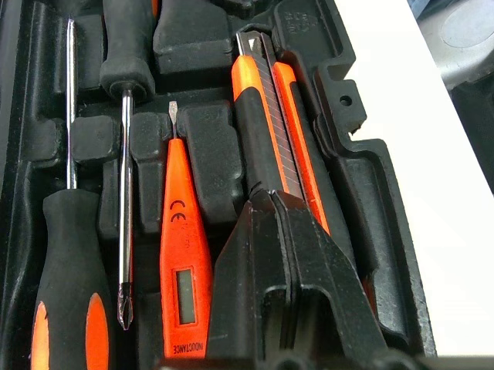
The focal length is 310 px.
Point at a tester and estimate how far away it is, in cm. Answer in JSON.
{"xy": [184, 263], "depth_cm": 10.1}
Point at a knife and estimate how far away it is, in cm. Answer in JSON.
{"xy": [270, 124], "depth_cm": 11.8}
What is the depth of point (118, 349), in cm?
10.0
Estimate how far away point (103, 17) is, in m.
0.150
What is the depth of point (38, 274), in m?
0.104
